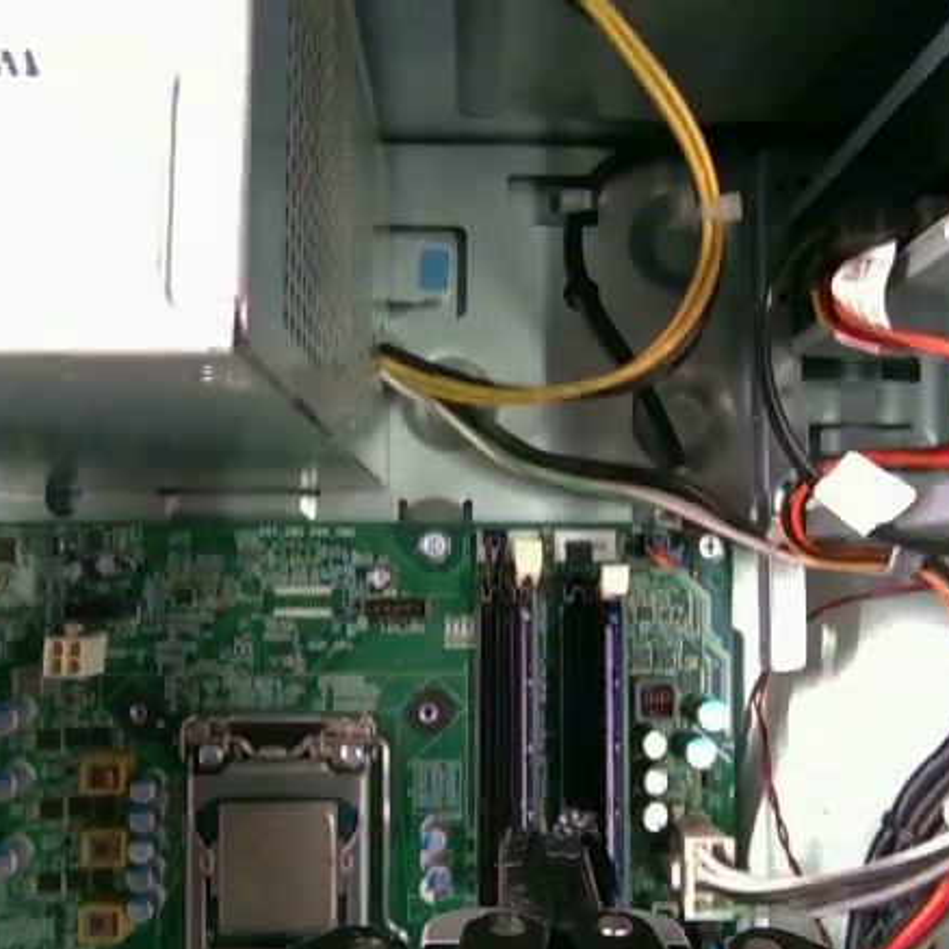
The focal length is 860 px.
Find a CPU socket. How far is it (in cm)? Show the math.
Pixel: (284, 789)
Edges: (189, 846), (388, 842)
Size in pixels = √((388 - 189)² + (846 - 842)²) = 199 px
Actual size ≈ 5.0 cm
Depth = focal length · actual size / size in pixels = 860 · 5.0 / 199 = 21.6 cm
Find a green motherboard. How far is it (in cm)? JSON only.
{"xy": [115, 759], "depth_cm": 21.6}
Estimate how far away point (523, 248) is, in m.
0.24
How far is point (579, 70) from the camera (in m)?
0.21
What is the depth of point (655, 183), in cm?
24.5
